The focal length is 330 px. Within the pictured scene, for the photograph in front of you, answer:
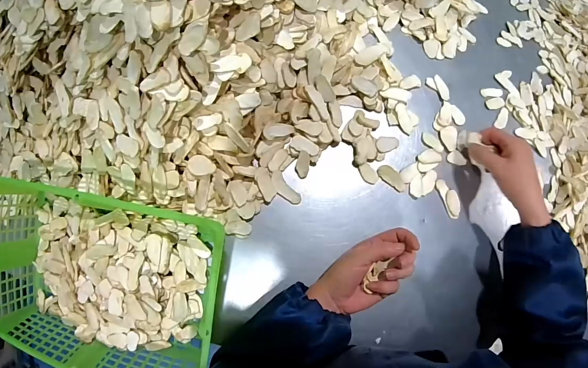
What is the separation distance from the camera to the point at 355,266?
1.101 feet

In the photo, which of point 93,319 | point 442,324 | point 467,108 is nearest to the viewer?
point 93,319

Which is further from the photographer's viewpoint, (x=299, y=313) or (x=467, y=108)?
(x=467, y=108)

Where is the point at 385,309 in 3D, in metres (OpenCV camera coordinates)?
(0.116, 0.159, 0.382)

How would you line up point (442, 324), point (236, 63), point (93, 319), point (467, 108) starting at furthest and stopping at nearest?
point (467, 108) > point (442, 324) > point (93, 319) > point (236, 63)

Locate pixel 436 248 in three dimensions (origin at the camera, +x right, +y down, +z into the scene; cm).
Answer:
(18.7, 8.1, 39.4)

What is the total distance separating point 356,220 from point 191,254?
0.205m

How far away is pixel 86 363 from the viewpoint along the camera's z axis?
0.982ft

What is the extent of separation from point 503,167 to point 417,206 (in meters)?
0.123

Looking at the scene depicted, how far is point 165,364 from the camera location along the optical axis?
0.349m

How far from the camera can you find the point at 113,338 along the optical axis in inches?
13.16

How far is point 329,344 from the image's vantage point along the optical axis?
1.103 ft

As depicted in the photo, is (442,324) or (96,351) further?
(442,324)

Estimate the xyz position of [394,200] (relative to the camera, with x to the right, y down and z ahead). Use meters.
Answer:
(0.125, 0.018, 0.398)

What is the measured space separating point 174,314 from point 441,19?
21.36 inches

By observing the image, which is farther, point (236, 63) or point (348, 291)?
point (348, 291)

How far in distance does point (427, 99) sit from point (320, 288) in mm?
288

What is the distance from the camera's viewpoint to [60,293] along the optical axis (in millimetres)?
357

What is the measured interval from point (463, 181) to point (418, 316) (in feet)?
0.637

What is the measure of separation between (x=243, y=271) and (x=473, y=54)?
472 mm

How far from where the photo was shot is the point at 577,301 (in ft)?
0.869

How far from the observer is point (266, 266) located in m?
0.388

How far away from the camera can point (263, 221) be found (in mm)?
394
